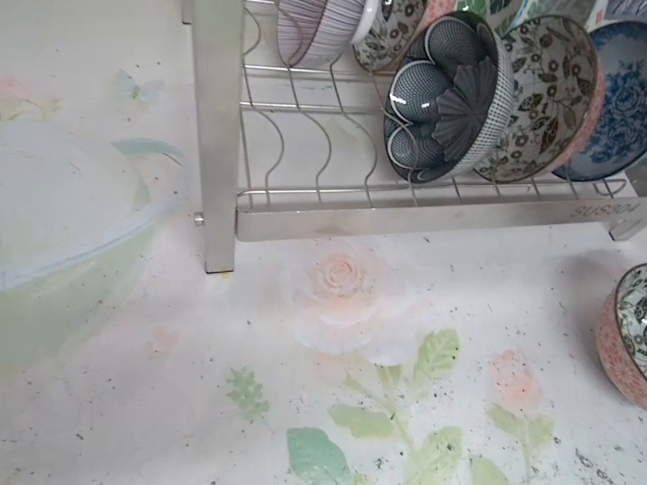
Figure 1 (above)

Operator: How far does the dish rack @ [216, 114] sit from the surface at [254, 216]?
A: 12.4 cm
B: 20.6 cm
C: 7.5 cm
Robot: C: 7.5 cm
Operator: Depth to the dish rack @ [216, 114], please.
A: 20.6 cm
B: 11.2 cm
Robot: A: 20.6 cm
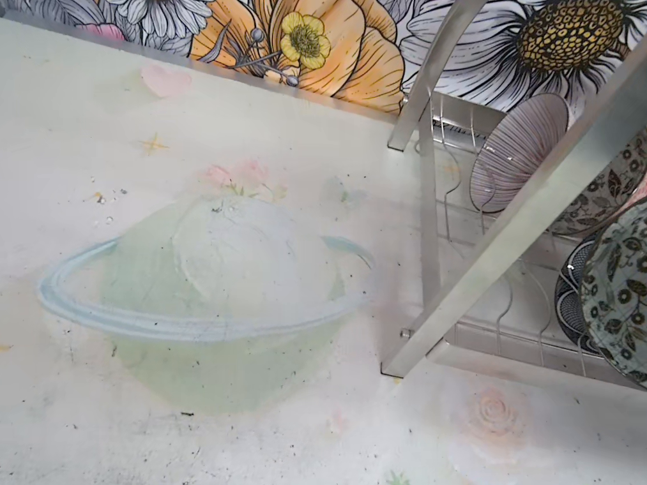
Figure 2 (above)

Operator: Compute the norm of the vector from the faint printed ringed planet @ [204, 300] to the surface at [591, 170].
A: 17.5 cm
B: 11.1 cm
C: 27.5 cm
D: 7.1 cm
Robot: C: 27.5 cm
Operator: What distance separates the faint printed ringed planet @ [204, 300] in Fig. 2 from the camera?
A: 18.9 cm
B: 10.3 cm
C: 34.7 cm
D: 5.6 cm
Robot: C: 34.7 cm
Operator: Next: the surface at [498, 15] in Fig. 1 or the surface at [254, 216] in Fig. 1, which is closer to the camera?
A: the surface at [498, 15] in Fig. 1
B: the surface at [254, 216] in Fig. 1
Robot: B: the surface at [254, 216] in Fig. 1
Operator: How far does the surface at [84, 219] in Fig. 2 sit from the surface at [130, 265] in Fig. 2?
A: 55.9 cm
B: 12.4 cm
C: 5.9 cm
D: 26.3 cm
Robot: C: 5.9 cm
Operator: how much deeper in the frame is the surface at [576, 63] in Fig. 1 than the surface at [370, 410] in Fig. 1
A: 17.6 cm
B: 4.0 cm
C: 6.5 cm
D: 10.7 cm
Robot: C: 6.5 cm
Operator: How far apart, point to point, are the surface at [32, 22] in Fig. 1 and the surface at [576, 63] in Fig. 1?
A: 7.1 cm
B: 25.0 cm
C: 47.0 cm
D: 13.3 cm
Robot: C: 47.0 cm
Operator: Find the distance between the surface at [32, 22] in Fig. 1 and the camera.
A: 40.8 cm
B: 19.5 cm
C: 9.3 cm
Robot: A: 40.8 cm
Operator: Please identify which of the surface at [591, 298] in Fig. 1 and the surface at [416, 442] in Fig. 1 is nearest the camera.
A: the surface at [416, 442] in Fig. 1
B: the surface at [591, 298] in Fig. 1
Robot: A: the surface at [416, 442] in Fig. 1
